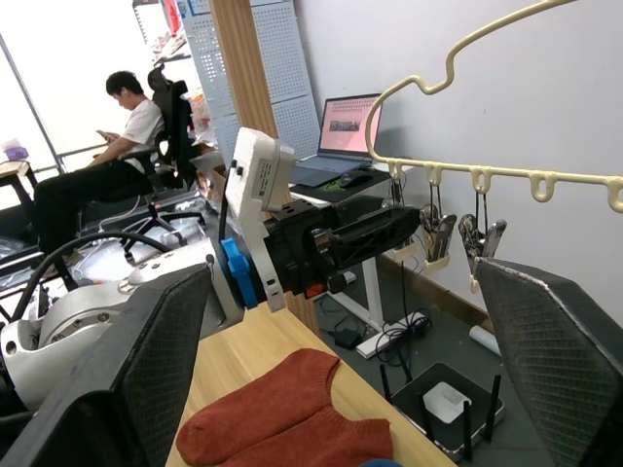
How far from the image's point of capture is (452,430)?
100.8cm

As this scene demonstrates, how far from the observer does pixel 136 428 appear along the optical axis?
0.064 m

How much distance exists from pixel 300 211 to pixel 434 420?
102.2 cm

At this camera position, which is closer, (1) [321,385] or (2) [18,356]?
(2) [18,356]

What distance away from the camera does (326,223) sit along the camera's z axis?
0.261 meters

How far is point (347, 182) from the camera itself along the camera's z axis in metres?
1.242

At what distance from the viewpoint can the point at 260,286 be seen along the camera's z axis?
9.51 inches

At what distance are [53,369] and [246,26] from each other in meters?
0.442

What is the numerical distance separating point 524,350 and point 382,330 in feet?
4.727

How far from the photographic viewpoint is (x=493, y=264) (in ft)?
0.322

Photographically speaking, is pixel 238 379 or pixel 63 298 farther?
pixel 238 379

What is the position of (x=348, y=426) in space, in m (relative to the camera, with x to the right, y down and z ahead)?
(0.036, 0.193, 0.371)

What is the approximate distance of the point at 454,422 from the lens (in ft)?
3.375

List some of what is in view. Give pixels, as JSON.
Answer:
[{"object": "person", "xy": [107, 161]}, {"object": "laptop", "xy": [347, 118]}]

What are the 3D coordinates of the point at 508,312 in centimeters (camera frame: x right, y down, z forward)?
(4.6, 1.9, 8.9)

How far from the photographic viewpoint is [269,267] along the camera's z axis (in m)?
0.235

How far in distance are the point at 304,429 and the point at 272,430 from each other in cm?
3.5

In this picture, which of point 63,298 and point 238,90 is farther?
point 238,90
